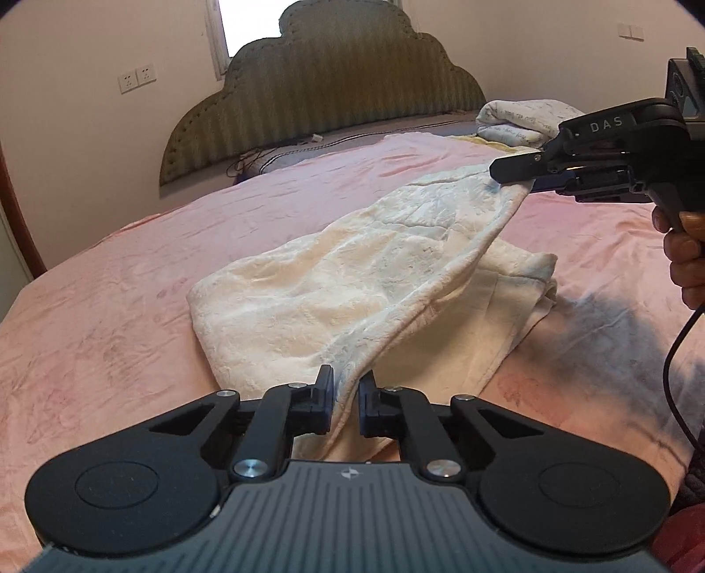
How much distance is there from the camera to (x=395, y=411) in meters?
0.097

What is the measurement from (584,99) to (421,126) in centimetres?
107.9

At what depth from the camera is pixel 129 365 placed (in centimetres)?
25.1

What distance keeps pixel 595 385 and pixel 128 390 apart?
1.212 feet

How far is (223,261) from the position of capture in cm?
39.3

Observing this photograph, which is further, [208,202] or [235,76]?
[235,76]

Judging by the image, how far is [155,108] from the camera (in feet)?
3.580

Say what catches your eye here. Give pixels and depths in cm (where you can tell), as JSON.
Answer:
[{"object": "cream towel", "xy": [361, 282]}, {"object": "green padded headboard", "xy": [326, 93], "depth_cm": 142.2}, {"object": "pink bedspread", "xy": [110, 318], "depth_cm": 32.1}]

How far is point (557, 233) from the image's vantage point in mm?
335

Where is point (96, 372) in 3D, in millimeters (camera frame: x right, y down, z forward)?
(-246, 74, 245)

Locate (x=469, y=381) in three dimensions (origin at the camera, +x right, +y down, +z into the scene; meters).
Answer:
(0.076, 0.054, 0.192)

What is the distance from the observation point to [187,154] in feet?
4.076

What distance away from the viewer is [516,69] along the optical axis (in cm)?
158.9

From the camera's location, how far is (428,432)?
76 mm

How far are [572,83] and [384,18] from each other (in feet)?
3.836

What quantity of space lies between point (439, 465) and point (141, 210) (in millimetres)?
1603

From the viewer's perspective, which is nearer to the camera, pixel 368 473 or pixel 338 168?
pixel 368 473

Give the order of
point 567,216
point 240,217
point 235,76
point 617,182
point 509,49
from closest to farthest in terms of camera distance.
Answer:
1. point 617,182
2. point 567,216
3. point 240,217
4. point 235,76
5. point 509,49
